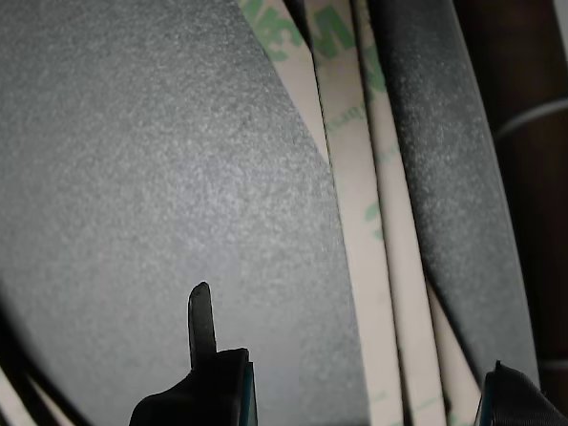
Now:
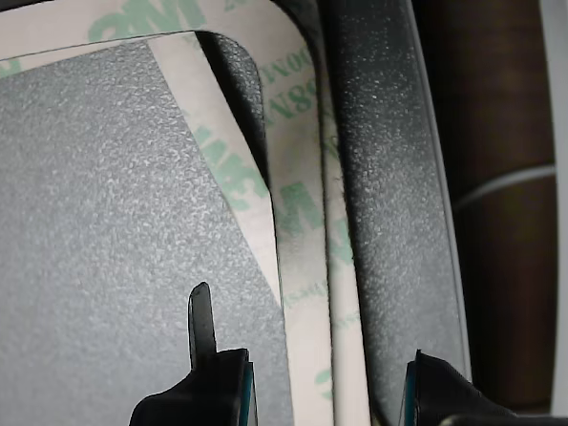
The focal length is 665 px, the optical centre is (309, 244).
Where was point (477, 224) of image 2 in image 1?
[508, 161]
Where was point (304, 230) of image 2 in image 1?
[339, 52]
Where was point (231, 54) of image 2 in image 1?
out of view
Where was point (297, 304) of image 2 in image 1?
[339, 126]
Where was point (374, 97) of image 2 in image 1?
out of view
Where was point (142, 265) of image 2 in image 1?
[190, 131]
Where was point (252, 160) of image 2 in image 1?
[287, 12]
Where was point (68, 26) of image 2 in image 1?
out of view
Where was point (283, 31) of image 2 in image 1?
out of view
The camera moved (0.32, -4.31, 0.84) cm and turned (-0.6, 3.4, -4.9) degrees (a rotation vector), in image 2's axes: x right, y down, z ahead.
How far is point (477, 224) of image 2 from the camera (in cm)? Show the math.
Match in image 1: (508, 161)
Lens distortion: too large to triangulate
Estimated depth ≈ 49.1 cm
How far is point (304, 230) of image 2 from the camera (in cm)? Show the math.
Match in image 1: (339, 52)
Lens distortion: too large to triangulate
Estimated depth ≈ 14.0 cm
